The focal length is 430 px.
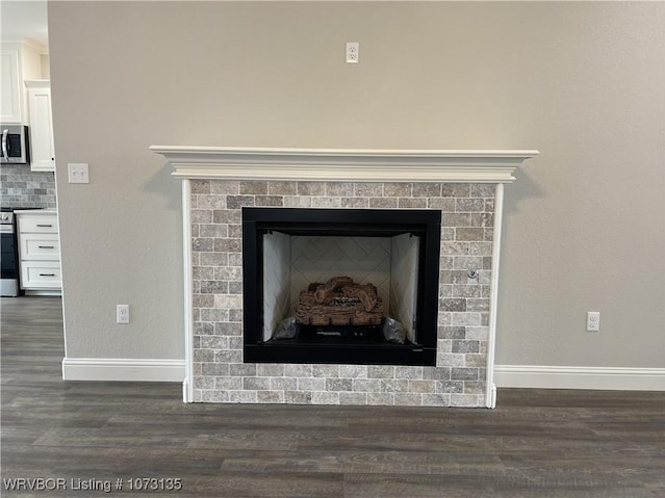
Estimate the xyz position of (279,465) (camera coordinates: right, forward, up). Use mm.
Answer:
(-213, 1708, -868)

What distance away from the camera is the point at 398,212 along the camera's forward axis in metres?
2.13

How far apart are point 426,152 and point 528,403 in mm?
1441

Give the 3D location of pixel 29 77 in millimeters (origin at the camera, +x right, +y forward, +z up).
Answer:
(-3280, 4622, 1860)

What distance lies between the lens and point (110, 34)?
2287mm

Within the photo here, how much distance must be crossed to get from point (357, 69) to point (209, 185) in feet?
3.30

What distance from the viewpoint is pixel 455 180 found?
82.3 inches

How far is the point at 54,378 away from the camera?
2506 mm

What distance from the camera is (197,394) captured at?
223 centimetres

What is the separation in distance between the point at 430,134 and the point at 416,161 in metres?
0.38

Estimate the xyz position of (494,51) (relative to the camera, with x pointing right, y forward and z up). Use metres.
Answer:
(0.87, 2.27, 1.05)

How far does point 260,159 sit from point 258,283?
625 millimetres

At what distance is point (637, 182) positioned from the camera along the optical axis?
2.34 m

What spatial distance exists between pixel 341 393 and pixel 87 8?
2.44m

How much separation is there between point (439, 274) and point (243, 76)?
1491 mm

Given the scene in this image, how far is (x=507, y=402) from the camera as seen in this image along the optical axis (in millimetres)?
2276

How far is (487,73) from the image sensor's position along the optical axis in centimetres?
229

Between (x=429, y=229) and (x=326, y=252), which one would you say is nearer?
(x=429, y=229)

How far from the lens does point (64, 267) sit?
242cm
